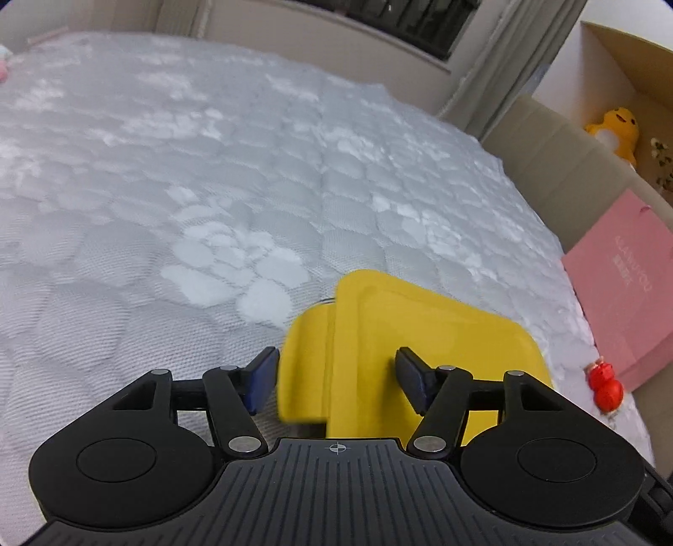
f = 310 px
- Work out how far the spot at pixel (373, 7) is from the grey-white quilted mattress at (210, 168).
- They're about 78.9 inches apart.
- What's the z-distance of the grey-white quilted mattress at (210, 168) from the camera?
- It's roughly 13.1 inches from the lens.
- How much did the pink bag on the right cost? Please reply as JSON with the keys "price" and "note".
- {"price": null, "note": "The photo doesn't show what the pink bag cost, so I can't tell."}
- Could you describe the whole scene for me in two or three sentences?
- A black two-fingered gripper reaches toward a smooth yellow plastic object resting on a light grey quilted bed surface. To the right are a pink bag and a small shiny red item, with a yellow plush-like toy in a nook behind them. A curtain and part of a window are visible at the back.
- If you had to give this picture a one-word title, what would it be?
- Reaching
